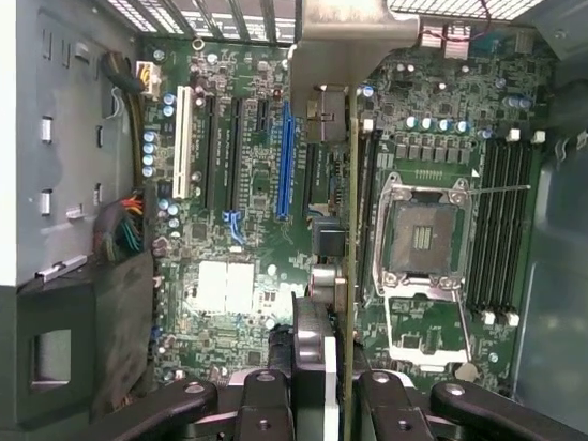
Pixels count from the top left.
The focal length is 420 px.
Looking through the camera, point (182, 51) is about 326 mm away.
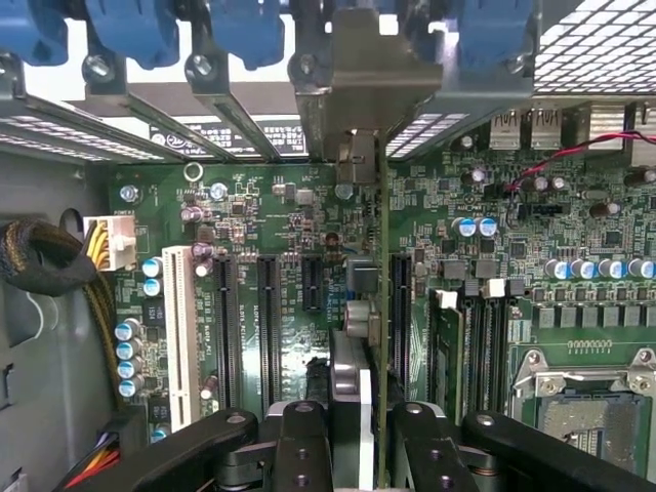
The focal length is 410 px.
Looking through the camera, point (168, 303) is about 179 mm away.
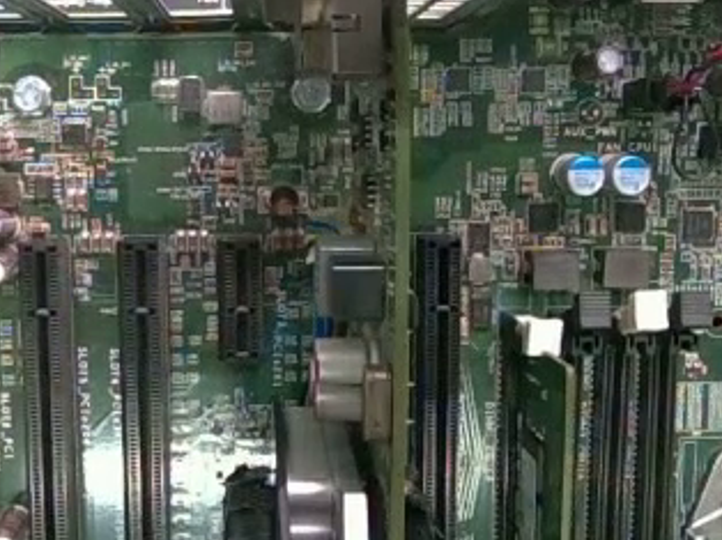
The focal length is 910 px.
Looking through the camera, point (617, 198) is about 198 mm away.
